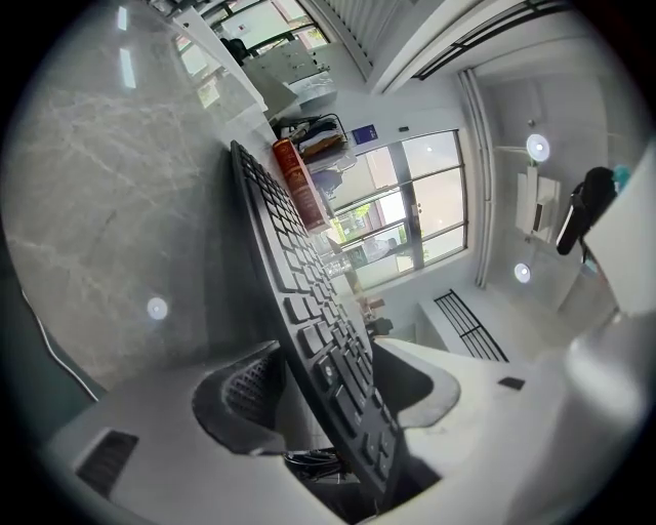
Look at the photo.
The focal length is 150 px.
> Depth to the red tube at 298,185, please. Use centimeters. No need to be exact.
36 cm from the camera.
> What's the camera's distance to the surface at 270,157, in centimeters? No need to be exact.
The camera is 30 cm from the surface at 270,157.
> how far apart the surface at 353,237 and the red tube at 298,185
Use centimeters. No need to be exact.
It's about 353 cm.
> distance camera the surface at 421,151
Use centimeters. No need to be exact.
The camera is 284 cm from the surface at 421,151.
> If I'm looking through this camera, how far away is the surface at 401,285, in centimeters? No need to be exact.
Estimated at 403 cm.
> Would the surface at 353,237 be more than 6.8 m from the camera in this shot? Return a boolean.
false
